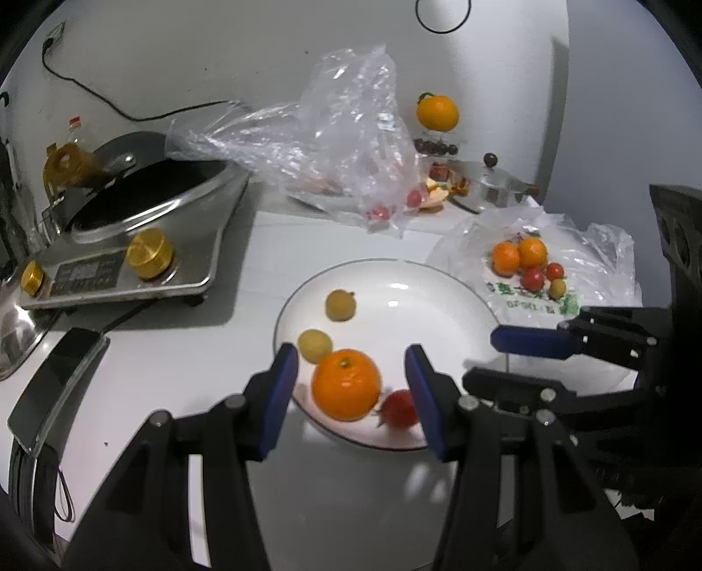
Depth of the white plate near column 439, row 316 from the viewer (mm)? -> It's about 234 mm away.
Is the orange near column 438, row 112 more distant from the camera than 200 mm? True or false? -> true
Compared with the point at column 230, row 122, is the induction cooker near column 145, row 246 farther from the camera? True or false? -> false
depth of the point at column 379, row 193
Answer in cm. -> Its depth is about 35.7 cm.
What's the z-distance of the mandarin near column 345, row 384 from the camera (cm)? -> The mandarin near column 345, row 384 sits about 14.4 cm away.
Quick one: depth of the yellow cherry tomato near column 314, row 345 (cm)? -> 18.3 cm from the camera.
